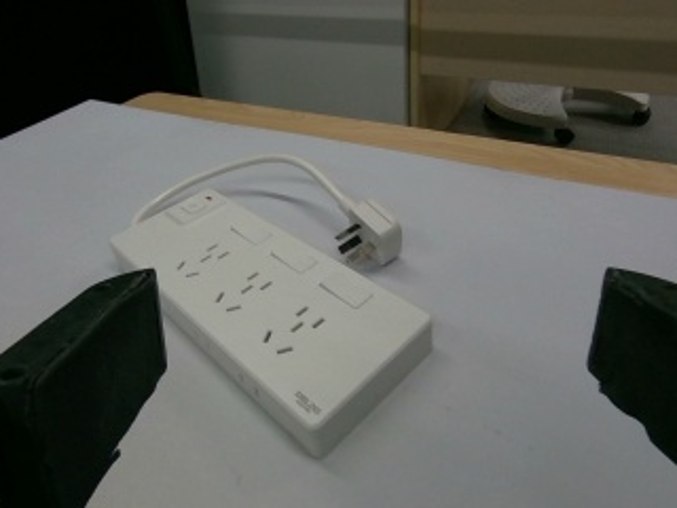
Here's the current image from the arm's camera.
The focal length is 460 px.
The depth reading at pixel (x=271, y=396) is 21.0cm.
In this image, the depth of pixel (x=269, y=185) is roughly 40.3cm.
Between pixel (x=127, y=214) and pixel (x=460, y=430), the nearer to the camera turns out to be pixel (x=460, y=430).
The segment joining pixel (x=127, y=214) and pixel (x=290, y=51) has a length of 142.7cm.
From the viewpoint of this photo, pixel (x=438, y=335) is 25.5cm away.
